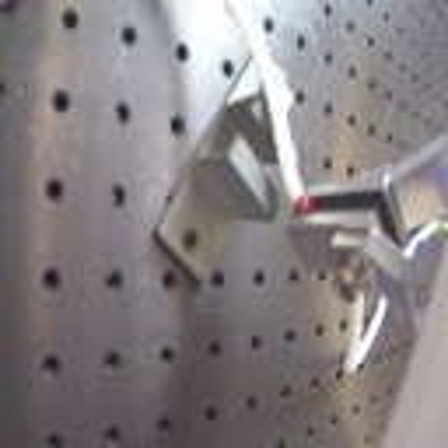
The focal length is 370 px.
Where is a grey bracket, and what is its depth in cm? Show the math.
Location: (225, 183)
Edges: (198, 157), (275, 198)
Span in pixels = √((275 - 198)² + (198 - 157)²) = 87 px
Real span ≈ 3.3 cm
Distance = focal length · real span / span in pixels = 370 · 3.3 / 87 = 14.0 cm
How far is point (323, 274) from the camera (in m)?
0.212
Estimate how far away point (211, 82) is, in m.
0.159
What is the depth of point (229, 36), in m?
0.163
